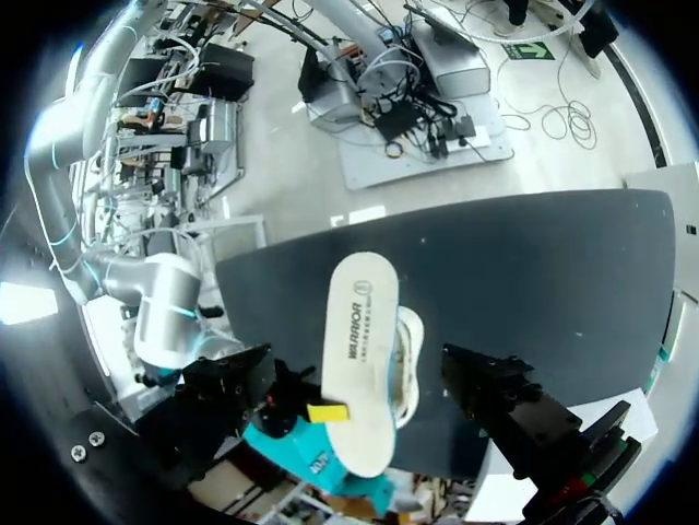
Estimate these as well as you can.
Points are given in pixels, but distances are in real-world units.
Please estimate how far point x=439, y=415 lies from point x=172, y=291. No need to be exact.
518 millimeters
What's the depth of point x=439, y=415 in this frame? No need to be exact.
373 millimeters
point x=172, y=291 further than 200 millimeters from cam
yes
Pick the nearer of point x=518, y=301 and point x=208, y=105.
point x=518, y=301
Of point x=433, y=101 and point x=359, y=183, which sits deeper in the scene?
point x=359, y=183
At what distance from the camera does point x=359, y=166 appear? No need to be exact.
1025 millimeters
